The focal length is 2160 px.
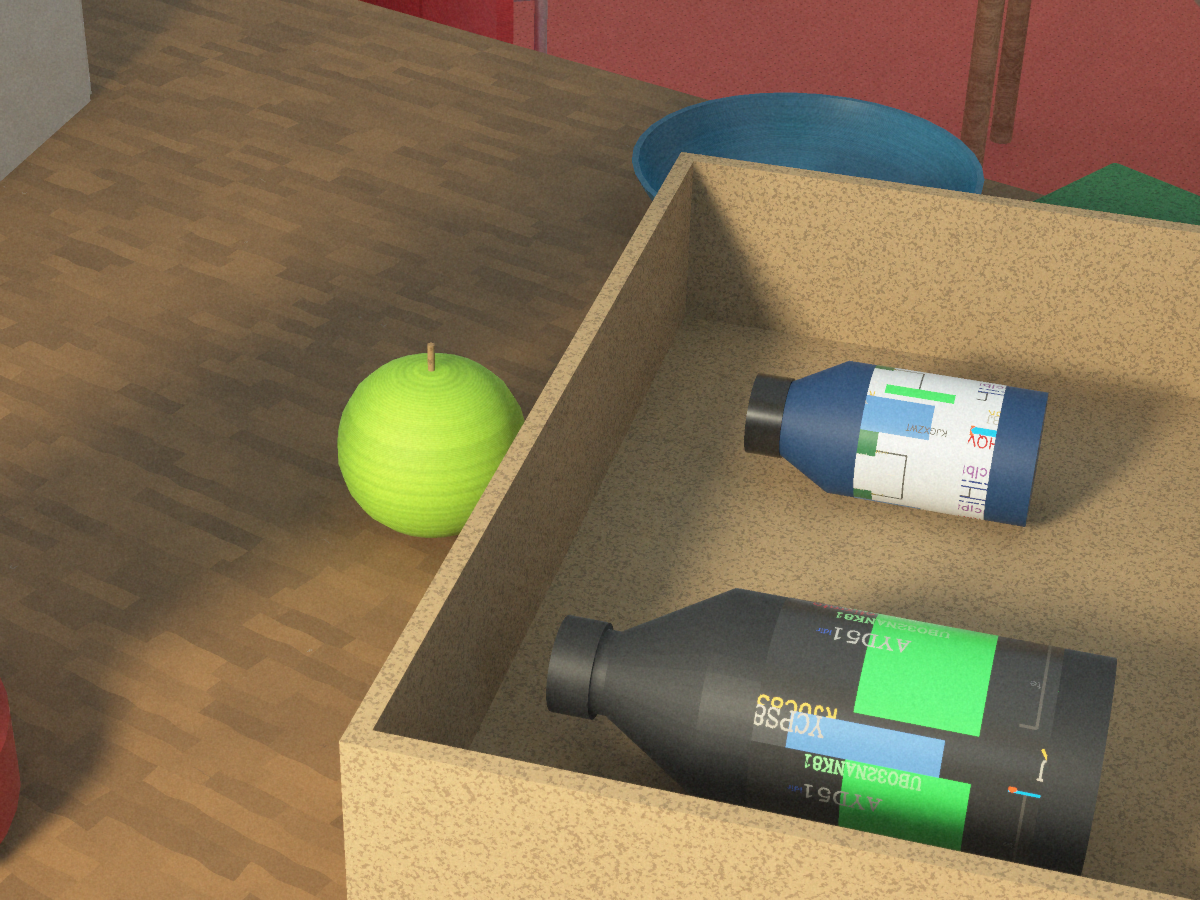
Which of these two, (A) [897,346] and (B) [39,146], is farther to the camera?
(B) [39,146]

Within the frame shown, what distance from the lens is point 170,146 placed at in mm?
1040

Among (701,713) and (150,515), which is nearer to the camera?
(701,713)

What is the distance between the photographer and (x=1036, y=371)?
2.874 feet

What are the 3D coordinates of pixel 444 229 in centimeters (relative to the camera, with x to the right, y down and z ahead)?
(-7.0, -10.0, 97.5)

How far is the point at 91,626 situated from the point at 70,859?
0.367 ft

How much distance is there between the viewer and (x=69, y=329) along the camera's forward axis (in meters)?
0.891

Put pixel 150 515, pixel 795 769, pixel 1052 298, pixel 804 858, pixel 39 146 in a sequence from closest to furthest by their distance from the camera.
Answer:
1. pixel 804 858
2. pixel 795 769
3. pixel 150 515
4. pixel 1052 298
5. pixel 39 146

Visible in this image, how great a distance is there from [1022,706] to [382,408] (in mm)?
252

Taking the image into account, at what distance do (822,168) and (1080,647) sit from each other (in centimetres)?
36.1

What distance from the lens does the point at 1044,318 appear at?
0.863 metres

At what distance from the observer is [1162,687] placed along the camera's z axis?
0.708 m

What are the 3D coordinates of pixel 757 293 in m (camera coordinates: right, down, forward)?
(0.065, -0.065, 0.892)

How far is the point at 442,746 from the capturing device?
1.856ft

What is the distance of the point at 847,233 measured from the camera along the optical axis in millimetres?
866

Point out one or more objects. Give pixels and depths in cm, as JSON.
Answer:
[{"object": "bottle", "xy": [856, 720], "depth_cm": 60.8}]

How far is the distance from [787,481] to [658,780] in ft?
0.574

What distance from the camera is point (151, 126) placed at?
1.058 metres
